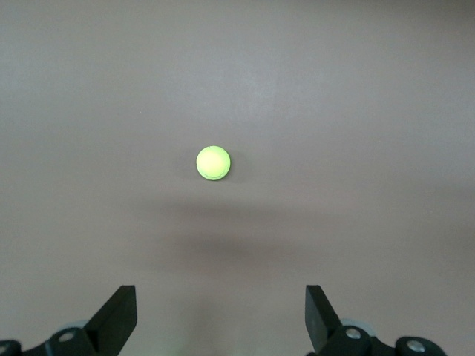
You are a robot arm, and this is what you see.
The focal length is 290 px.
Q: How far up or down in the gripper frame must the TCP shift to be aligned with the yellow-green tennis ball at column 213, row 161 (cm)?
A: up: 6.6 centimeters
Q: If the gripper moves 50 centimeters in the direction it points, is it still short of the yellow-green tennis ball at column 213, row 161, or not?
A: no
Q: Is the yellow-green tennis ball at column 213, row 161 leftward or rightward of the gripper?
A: left
